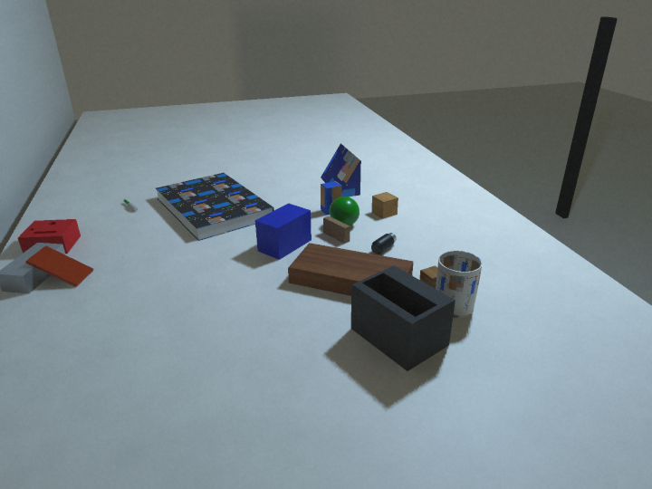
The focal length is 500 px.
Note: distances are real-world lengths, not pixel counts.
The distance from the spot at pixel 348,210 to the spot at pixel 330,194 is 78 millimetres.
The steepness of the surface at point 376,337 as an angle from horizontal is 90 degrees.
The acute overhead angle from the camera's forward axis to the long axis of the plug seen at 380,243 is 40 degrees.
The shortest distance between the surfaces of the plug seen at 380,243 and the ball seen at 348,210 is 71 millimetres.
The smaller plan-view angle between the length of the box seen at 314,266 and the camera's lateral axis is 21 degrees.
